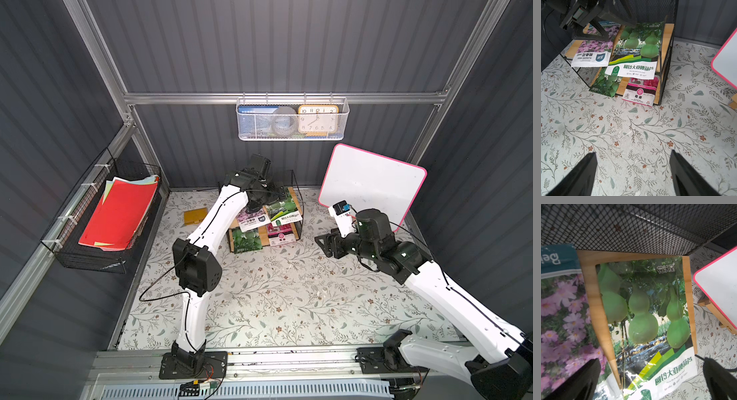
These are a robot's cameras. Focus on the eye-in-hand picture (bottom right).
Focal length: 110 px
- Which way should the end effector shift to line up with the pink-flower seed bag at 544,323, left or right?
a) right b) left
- b)
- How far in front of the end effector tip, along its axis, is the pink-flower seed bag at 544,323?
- 12 mm.
